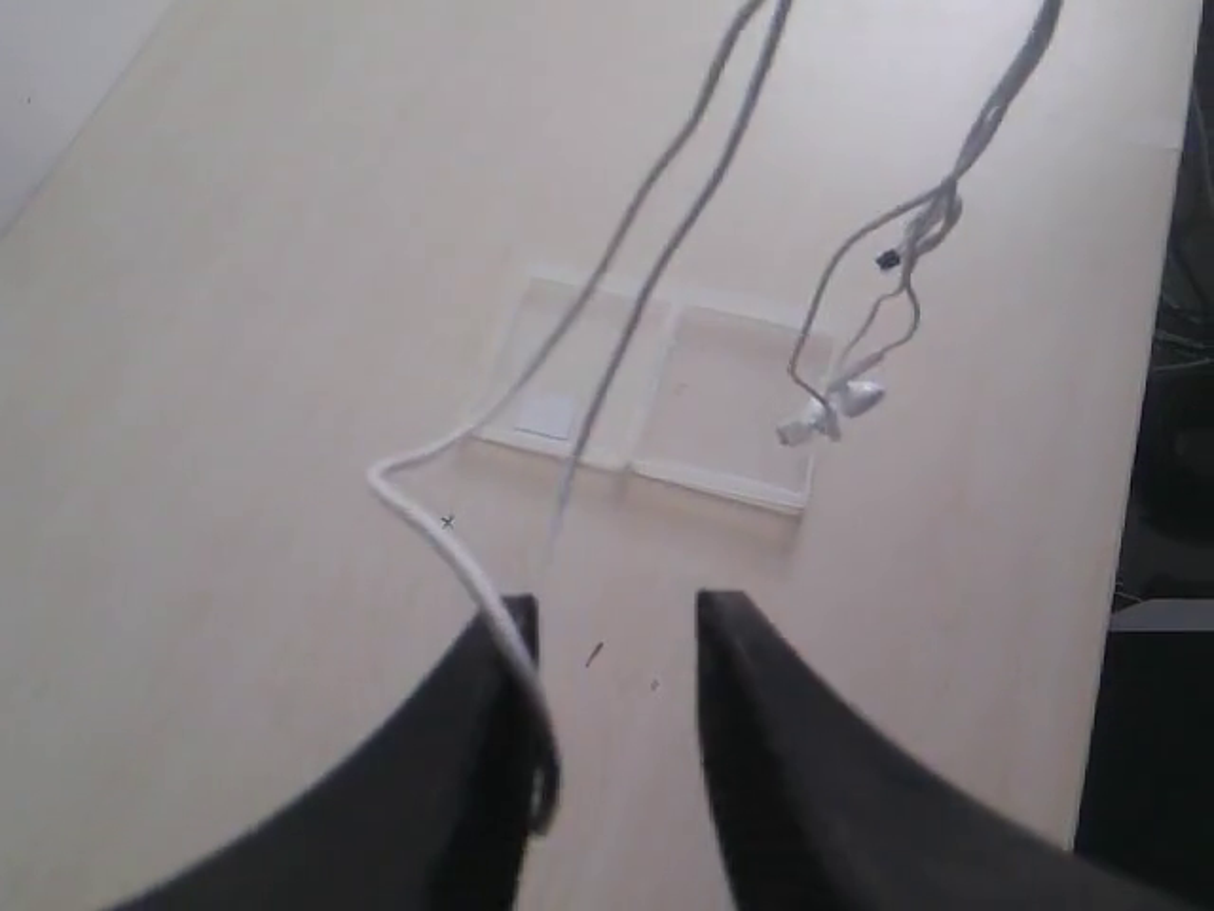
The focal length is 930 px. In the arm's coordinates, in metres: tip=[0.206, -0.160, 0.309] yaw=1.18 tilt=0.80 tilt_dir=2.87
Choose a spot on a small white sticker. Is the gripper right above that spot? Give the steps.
Small white sticker: at (549, 412)
Spot straight below the gripper: (691, 796)
Gap right in the picture ≈ -0.072 m
Gap up in the picture ≈ 0.195 m
Picture right, in the arm's axes = (cos(yaw), sin(yaw)) = (cos(1.18), sin(1.18)) = (0.381, 0.925)
Picture up, in the arm's axes = (-sin(yaw), cos(yaw)) = (-0.925, 0.381)
Move = gap right * picture right + gap up * picture up = -0.072 * (0.381, 0.925) + 0.195 * (-0.925, 0.381) = (-0.208, 0.008) m
Target = tip + move = (0.206, -0.160) + (-0.208, 0.008) = (-0.002, -0.152) m
Distance to move = sqrt((-0.208)^2 + 0.008^2) = 0.208 m
Lined up (within 0.02 m)? 0.208 >= 0.02, so no
